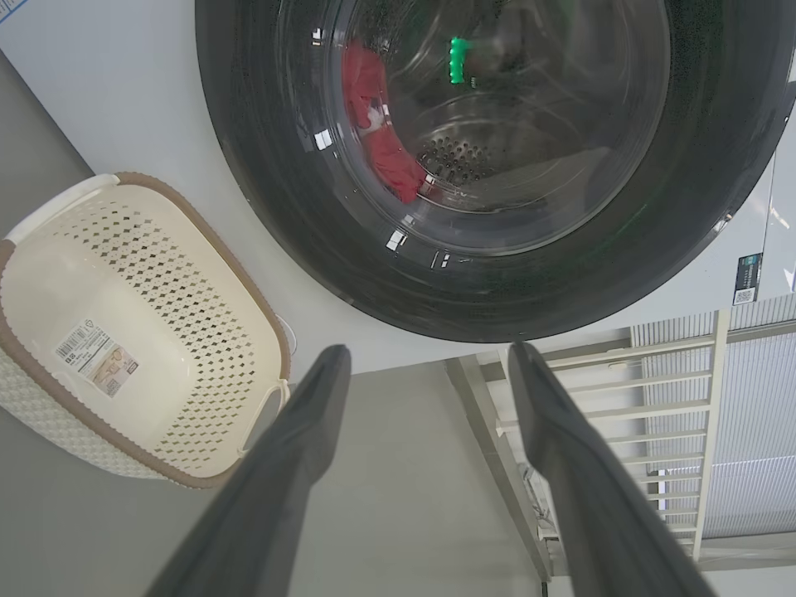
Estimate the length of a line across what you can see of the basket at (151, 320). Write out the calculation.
True span ≈ 25.1 cm
Edges: (42, 435), (223, 245)
Apparent span = √((223 − 42)² + (435 − 245)²) = 262 px
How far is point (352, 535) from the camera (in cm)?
85.3
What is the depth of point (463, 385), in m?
1.775
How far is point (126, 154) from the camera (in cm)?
43.7
